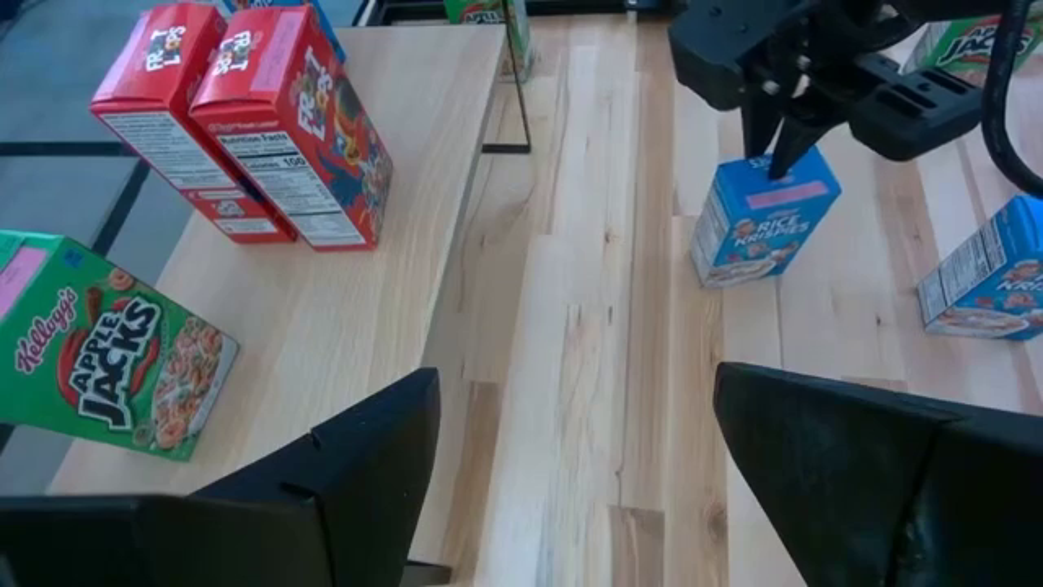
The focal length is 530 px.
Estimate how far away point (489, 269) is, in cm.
49.5
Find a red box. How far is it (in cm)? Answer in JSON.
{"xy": [277, 106], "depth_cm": 23.8}
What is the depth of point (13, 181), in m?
1.82
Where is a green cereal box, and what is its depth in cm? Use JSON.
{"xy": [114, 359], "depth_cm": 23.9}
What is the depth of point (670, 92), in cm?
56.9
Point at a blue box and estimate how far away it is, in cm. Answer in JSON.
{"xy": [761, 214], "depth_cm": 36.0}
